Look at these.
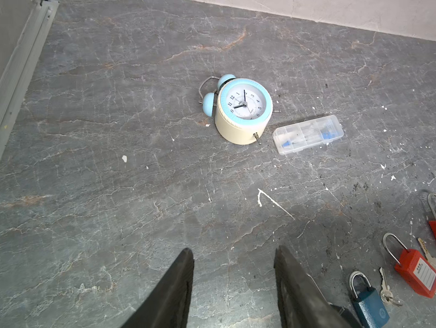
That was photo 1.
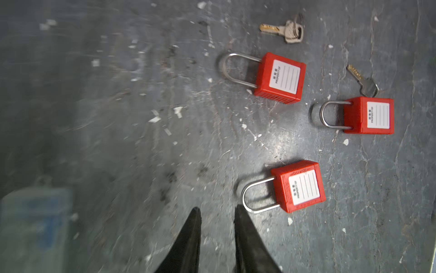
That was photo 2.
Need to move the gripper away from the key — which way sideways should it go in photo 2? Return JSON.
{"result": "left"}
